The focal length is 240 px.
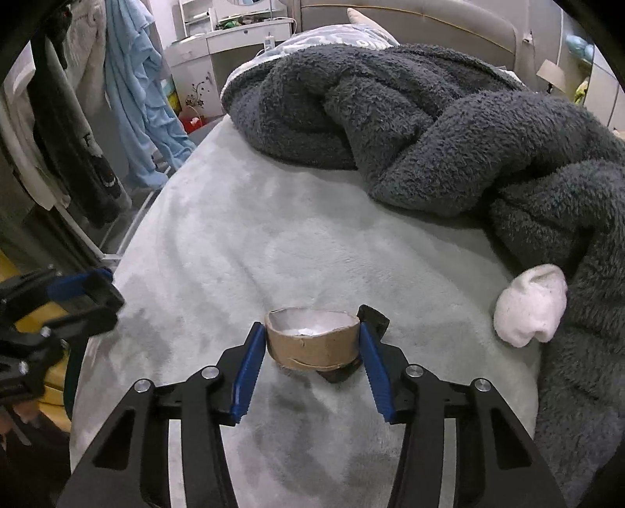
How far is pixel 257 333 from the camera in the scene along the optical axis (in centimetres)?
10.9

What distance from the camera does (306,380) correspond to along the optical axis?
12.9 cm

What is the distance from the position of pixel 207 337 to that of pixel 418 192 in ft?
0.632

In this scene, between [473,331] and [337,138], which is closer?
[473,331]

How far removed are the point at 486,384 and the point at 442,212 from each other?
0.158 m

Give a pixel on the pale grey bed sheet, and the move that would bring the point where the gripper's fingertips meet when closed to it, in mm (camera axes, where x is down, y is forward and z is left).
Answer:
(293, 242), offset (-52, 59, 15)

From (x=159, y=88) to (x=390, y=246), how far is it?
4.042 ft

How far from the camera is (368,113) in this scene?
166 mm

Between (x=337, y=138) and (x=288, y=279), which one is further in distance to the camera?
(x=337, y=138)

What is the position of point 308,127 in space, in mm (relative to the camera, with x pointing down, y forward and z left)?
(-134, 211, 3)

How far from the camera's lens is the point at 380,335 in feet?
0.423

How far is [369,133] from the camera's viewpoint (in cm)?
17.9

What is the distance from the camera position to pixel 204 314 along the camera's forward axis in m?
0.154

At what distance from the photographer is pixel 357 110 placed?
166 mm

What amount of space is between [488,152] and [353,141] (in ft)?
0.388

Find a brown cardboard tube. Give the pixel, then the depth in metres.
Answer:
[313,344], 0.104 metres

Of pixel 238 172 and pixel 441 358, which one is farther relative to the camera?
pixel 238 172

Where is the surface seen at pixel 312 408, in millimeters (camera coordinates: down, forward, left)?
(84, 119, -1)

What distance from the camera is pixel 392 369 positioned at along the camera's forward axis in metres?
0.081

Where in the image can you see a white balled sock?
(531, 305)
